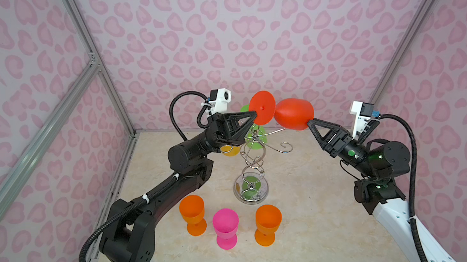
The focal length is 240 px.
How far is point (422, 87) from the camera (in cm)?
87.0
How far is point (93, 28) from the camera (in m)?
0.871
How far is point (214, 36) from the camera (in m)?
0.914
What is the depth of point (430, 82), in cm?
83.4
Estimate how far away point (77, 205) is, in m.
0.862
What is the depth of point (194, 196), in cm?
79.6
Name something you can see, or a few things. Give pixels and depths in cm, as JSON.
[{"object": "pink wine glass", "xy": [226, 229], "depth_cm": 73.0}]
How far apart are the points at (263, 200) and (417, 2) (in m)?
0.888
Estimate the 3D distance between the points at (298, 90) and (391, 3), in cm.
43.1
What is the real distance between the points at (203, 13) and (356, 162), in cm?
71.2
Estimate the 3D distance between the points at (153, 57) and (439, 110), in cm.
106.1
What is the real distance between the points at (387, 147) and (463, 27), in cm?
55.6
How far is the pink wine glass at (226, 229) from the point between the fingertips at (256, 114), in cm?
38.1
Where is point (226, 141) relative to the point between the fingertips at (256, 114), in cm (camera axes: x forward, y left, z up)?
3.4, 6.8, -6.1
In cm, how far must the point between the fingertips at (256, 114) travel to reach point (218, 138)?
10.1
